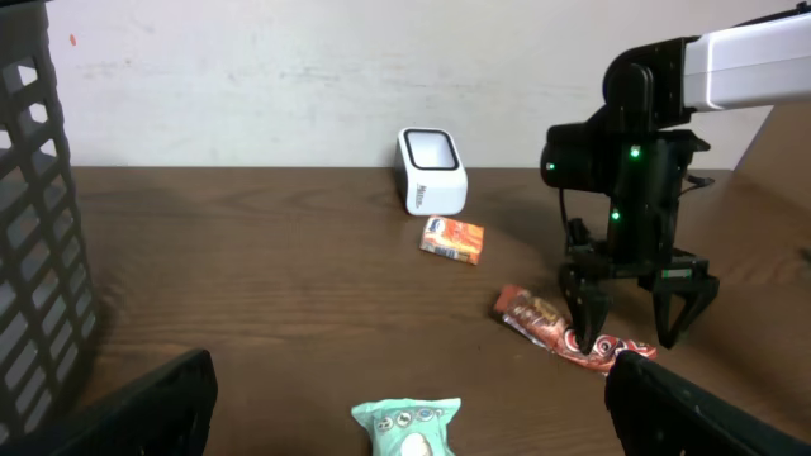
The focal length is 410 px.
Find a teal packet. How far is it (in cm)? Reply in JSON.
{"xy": [406, 426], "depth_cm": 30.1}
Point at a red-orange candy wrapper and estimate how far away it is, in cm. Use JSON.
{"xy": [539, 316], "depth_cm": 41.3}
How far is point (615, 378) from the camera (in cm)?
9.3
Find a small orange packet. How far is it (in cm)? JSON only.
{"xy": [453, 238], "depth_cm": 51.7}
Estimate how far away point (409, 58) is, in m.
0.61
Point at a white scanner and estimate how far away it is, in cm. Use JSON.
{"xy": [431, 170], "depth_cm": 56.4}
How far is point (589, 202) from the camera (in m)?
0.71
